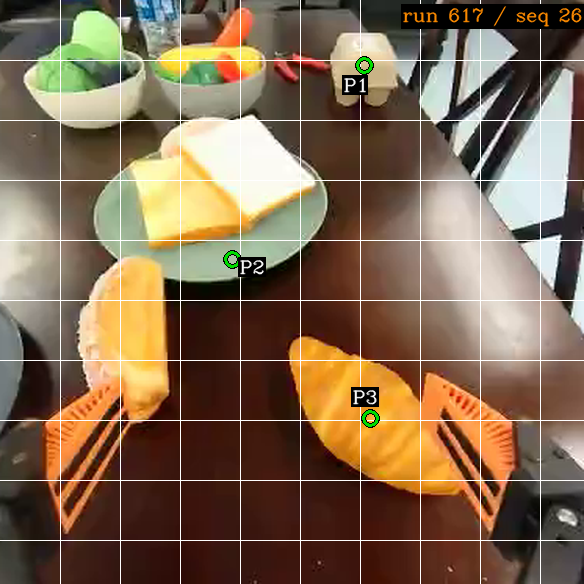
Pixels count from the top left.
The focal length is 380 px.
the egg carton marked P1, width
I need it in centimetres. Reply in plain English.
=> To fit around the egg carton marked P1, the fingers should spread 9.5cm.
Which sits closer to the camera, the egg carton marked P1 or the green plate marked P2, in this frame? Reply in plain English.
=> The egg carton marked P1 and the green plate marked P2 differ in depth, and the closer of them is the green plate.
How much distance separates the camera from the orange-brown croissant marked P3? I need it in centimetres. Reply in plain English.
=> Seen from the camera, the orange-brown croissant marked P3 lies at a depth of 23.3cm.
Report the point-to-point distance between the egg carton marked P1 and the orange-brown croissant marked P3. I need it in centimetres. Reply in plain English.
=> The estimated distance from the orange-brown croissant marked P3 to the egg carton marked P1 is 52.6cm.
